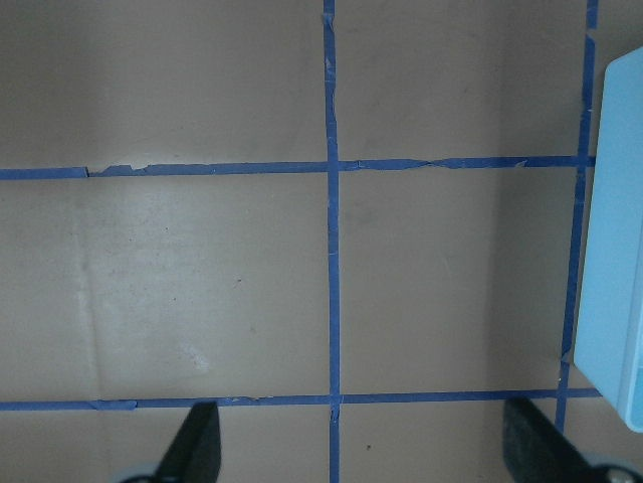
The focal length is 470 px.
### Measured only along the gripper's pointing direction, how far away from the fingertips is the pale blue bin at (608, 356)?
Around 25.1 centimetres.

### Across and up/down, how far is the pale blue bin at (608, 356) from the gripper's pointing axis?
Right 24.2 centimetres and down 7.3 centimetres.

